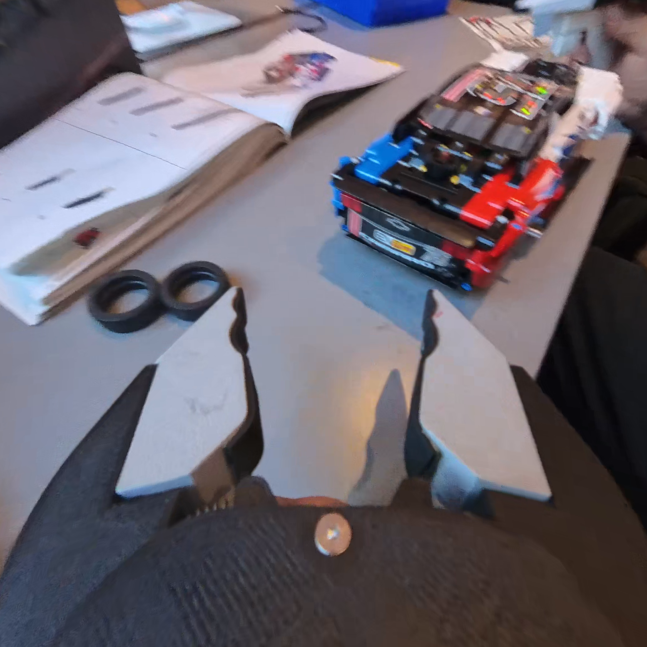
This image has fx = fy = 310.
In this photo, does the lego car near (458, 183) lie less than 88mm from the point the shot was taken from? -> no
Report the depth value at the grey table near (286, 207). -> about 268mm
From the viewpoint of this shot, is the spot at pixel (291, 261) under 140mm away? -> no
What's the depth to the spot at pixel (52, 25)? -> about 293mm
